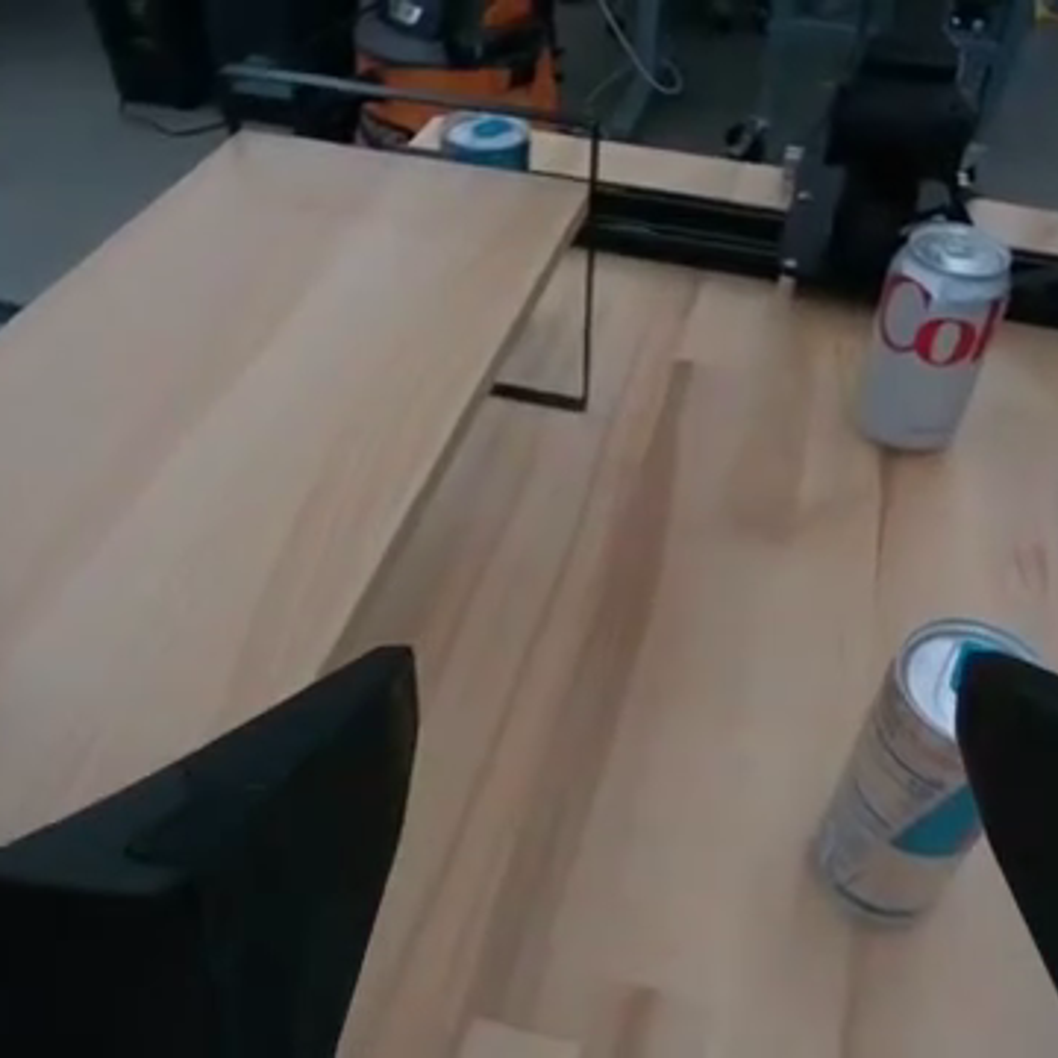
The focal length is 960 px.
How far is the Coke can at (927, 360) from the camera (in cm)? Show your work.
True size ≈ 13.0 cm
Edges: (906, 448), (962, 223)
Apparent size = √((962 - 906)² + (448 - 223)²) = 232 px
Distance from the camera = focal length × true size / apparent size = 960 × 13.0 / 232 = 53.8 cm
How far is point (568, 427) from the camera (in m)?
0.582
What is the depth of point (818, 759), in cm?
43.2
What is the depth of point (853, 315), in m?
0.682
